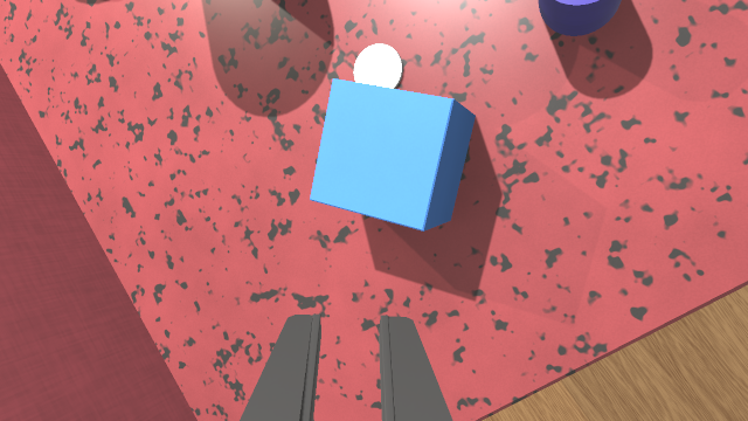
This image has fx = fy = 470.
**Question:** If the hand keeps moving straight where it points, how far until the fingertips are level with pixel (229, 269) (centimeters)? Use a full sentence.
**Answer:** Counting only the direction the gripper points, pixel (229, 269) is ahead of the jaw tips by 12.0 cm.

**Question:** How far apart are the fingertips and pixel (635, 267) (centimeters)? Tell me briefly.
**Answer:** Measured from the fingertips, pixel (635, 267) is 13.1 cm away.

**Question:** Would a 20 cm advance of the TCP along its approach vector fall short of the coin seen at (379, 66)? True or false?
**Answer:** False.

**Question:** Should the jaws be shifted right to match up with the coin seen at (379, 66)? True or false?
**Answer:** True.

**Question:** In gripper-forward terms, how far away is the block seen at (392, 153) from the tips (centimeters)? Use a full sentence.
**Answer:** In the pointing direction, the distance still to close between the jaws and the block seen at (392, 153) is 7.3 cm.

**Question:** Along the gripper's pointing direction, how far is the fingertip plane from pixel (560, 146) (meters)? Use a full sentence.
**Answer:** Ignoring sideways offset, pixel (560, 146) is ahead of the fingertips along the gripper's axis by 0.094 m.

